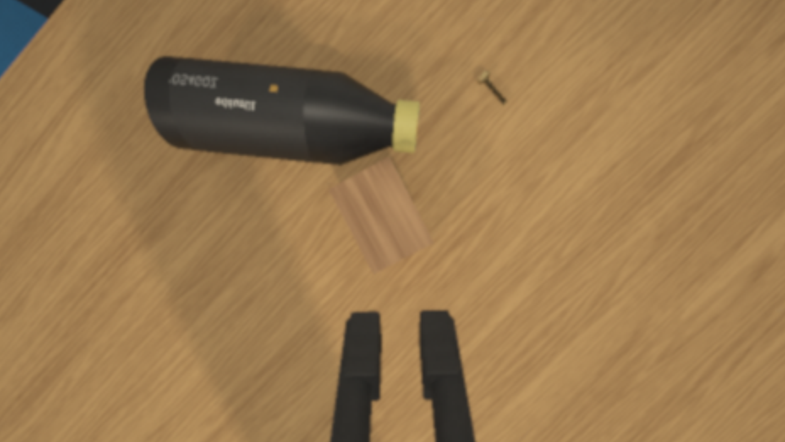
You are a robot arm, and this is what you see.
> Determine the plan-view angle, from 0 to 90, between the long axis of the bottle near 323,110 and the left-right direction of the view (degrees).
6
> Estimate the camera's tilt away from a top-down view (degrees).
5
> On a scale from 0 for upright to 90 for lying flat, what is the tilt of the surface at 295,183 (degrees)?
90
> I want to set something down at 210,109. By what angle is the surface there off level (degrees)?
19
